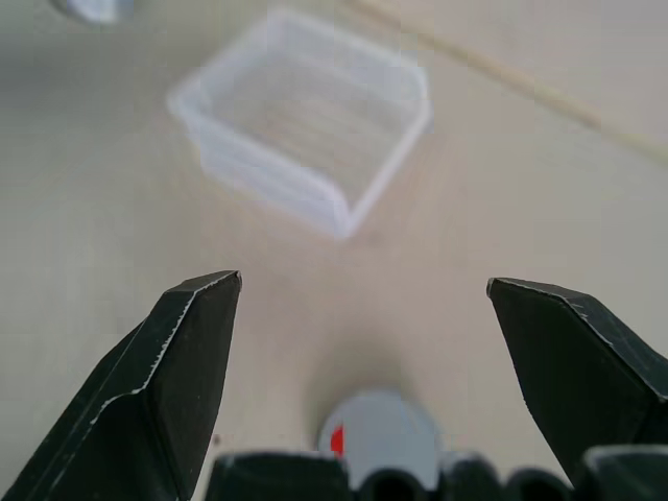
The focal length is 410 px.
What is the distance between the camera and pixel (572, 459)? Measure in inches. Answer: 2.8 inches
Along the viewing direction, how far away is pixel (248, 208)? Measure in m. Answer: 0.228 meters
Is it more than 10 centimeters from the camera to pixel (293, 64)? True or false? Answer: true
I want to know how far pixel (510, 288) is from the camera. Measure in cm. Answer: 9.3 centimeters
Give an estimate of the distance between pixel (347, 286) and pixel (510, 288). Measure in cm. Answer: 12.3 centimeters
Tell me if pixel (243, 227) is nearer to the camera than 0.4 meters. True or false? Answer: true
